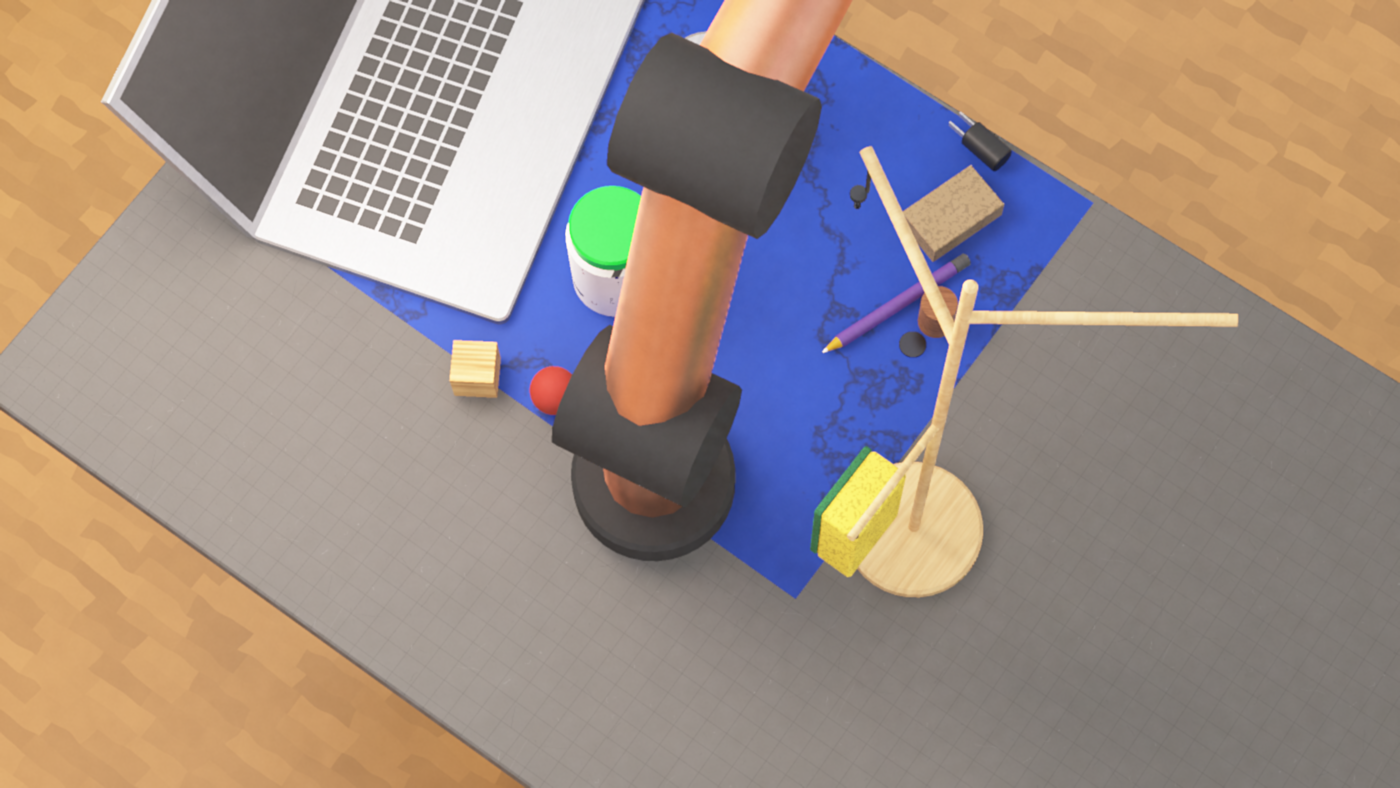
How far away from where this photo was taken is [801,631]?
192.4 centimetres

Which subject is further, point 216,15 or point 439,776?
point 439,776

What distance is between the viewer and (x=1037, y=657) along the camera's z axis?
1914 millimetres

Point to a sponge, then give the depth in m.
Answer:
(852, 509), 1.684 m

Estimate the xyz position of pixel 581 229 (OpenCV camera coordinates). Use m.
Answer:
(-0.094, -0.131, 1.925)

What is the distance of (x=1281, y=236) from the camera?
2991 mm

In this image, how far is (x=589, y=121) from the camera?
6.782ft

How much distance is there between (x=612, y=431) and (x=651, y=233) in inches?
7.55

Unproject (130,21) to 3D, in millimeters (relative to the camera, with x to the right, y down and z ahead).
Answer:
(-734, -480, 3116)

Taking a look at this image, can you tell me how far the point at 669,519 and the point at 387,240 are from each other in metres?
0.348

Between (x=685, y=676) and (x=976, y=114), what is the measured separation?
52.30 inches

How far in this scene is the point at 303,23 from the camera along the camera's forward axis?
204.4 cm

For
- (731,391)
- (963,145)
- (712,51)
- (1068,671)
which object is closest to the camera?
(712,51)

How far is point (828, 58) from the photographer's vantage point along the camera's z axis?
2097mm

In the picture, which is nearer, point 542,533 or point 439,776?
point 542,533

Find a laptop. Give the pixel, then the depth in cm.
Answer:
(379, 127), 206.6 cm

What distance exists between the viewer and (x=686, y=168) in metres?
1.560

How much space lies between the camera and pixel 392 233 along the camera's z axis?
6.666 ft

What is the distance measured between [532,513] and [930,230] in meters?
0.406
